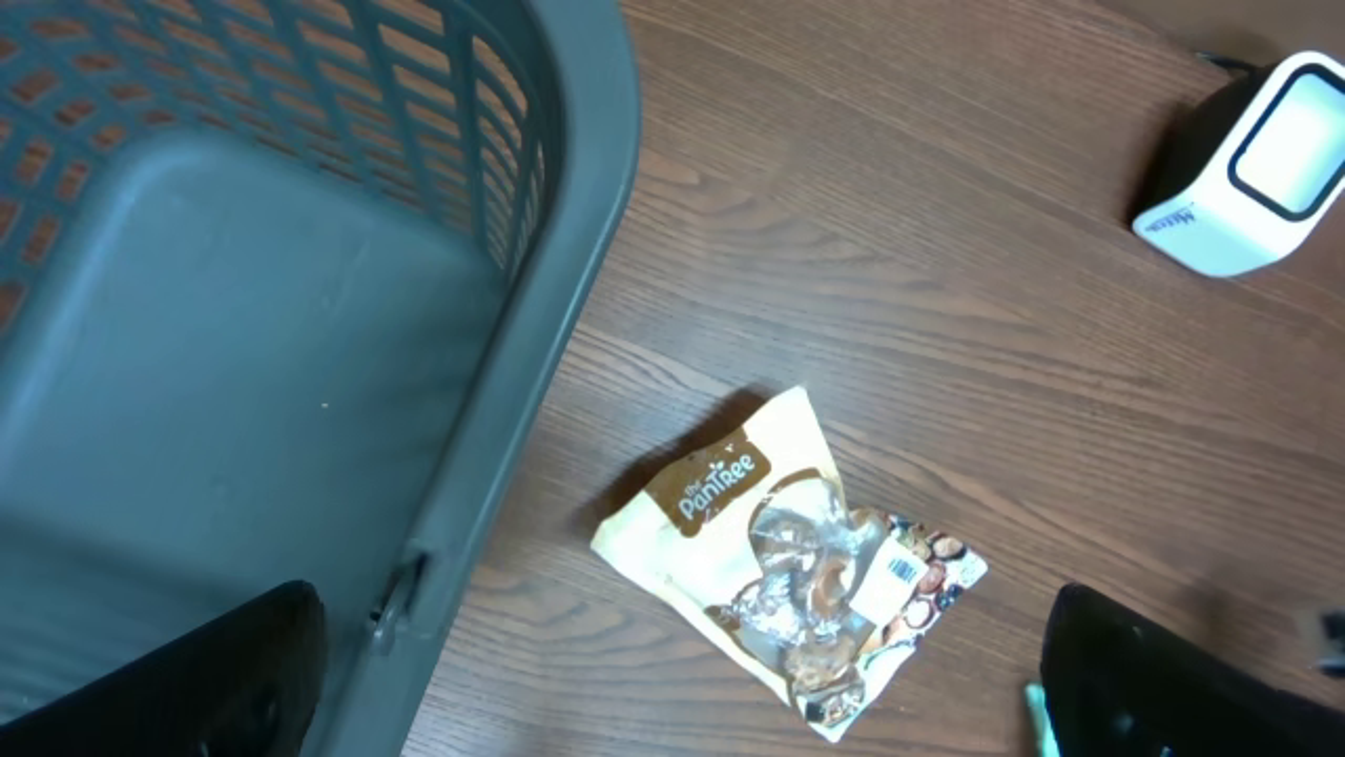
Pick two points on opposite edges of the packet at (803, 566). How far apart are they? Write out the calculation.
Real size ≈ 19.4 cm
Endpoints: (688, 459), (905, 661)
Size in the image = √((905 - 688)² + (661 - 459)²) = 296 px
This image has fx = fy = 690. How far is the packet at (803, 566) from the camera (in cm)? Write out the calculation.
Distance = focal length × real size / size in the image = 690 × 19.4 / 296 = 45.2 cm
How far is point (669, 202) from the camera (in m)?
0.448
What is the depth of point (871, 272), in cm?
46.8
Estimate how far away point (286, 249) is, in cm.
39.5
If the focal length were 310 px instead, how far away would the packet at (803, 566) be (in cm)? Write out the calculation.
Distance = focal length × real size / size in the image = 310 × 19.4 / 296 = 20.3 cm
